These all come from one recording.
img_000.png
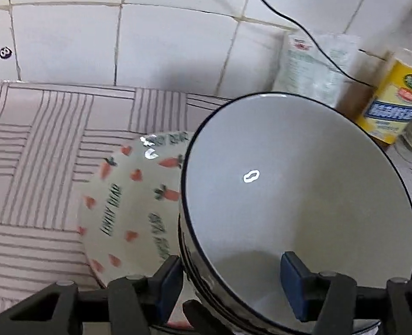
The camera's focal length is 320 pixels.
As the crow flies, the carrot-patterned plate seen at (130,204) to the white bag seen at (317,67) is 29 cm.
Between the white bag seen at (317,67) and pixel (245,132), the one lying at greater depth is the white bag seen at (317,67).
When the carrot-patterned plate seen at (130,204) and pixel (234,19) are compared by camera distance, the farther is pixel (234,19).
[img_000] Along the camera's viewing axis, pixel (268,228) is 16 cm out.
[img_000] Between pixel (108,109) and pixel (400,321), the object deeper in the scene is pixel (108,109).
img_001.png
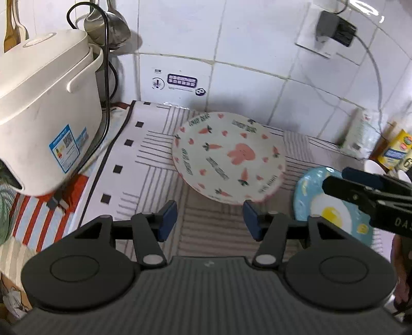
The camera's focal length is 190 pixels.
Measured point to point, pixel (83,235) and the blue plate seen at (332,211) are 37 cm apart.
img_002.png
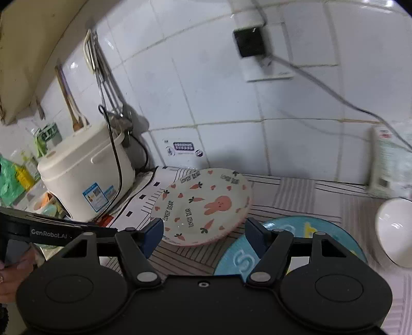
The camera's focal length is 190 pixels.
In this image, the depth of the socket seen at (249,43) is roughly 19 cm.
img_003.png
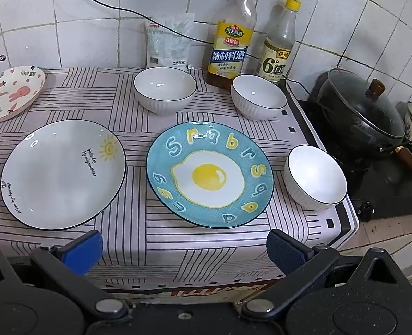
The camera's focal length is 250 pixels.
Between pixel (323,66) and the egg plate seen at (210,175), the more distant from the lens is pixel (323,66).
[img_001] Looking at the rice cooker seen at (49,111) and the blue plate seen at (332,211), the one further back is the blue plate.
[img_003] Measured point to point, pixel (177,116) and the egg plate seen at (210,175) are 15 cm apart.
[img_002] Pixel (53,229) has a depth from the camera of 13 cm.
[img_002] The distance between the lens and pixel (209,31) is 26 cm.
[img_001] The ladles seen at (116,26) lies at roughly 23 cm from the camera.
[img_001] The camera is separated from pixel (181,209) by 27 cm.
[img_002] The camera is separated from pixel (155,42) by 32 cm.
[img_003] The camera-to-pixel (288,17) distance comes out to 46 cm.
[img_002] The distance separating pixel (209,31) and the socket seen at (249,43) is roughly 12 cm.
